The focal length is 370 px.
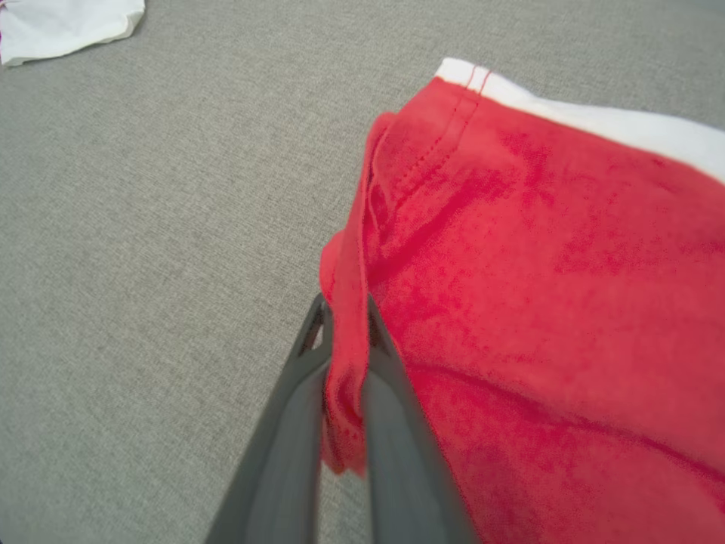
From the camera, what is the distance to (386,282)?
157 mm

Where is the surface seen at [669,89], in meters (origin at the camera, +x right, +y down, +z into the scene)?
(0.153, -0.091, 0.192)

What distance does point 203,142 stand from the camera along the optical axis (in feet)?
0.670

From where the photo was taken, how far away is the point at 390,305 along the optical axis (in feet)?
0.500

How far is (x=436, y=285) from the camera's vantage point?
15.7 centimetres

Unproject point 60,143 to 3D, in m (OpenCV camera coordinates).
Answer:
(-0.198, -0.085, 0.222)

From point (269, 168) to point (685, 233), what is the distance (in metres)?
0.187

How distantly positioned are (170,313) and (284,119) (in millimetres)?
120

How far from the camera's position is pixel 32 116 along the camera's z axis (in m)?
0.237

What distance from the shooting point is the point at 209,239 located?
18.0 cm

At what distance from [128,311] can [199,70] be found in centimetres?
15.9

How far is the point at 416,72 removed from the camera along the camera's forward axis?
0.206 meters

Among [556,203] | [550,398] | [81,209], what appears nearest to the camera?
[550,398]

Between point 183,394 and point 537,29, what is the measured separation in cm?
26.6

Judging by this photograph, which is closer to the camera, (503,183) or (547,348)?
(547,348)

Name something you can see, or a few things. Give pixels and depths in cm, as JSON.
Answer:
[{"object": "red garment", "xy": [564, 301], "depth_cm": 15.3}]

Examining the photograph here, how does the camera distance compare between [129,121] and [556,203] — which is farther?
[129,121]

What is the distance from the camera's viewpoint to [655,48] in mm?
204
